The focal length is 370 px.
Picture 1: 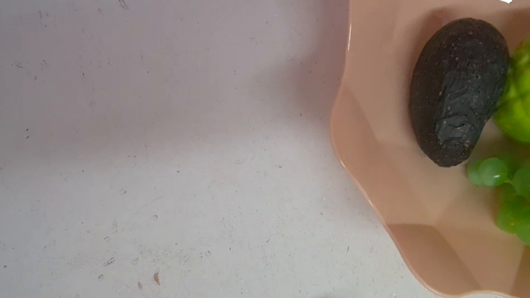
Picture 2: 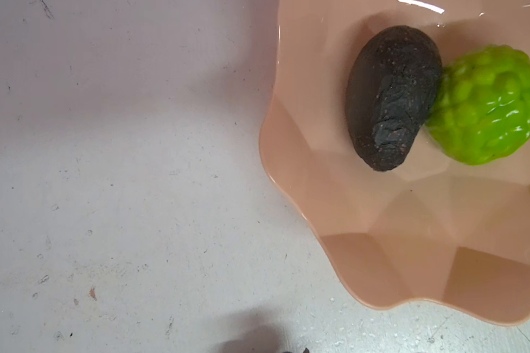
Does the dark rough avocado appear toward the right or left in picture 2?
right

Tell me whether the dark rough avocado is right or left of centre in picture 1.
right

